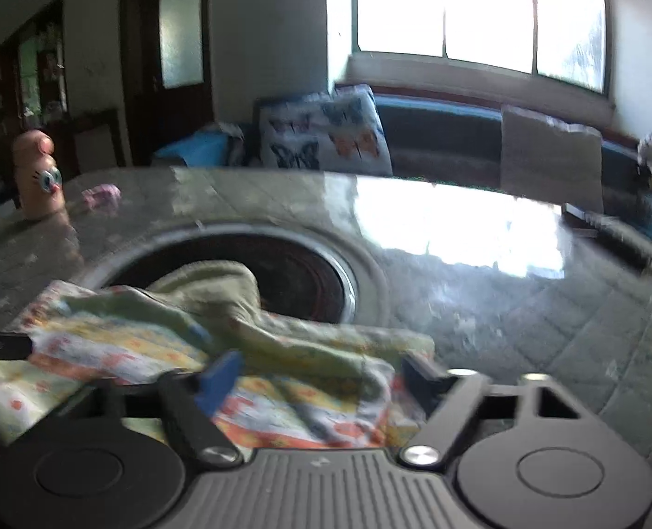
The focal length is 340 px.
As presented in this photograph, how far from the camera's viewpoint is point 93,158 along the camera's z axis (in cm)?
241.7

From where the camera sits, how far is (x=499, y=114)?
1.567 metres

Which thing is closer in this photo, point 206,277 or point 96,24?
point 206,277

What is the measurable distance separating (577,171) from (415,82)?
129.4 centimetres

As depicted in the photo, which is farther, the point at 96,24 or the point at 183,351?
the point at 96,24

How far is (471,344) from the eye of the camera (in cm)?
22.2

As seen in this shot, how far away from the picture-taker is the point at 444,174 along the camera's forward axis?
1658 millimetres

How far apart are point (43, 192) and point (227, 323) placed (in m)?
0.488

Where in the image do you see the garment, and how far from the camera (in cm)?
(144,348), 18.9 cm

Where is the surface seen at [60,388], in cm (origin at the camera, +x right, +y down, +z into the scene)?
(-16.0, 7.4, 15.2)

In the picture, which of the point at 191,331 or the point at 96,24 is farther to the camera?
the point at 96,24

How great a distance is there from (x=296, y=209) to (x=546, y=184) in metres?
1.520

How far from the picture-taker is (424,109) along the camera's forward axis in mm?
1585

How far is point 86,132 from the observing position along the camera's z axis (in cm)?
228.8

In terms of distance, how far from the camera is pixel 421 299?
267 mm

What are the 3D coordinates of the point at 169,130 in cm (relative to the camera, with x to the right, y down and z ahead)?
(-121.9, -106.2, 236.7)

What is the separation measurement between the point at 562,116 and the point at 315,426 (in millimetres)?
2631

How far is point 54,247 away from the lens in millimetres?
349
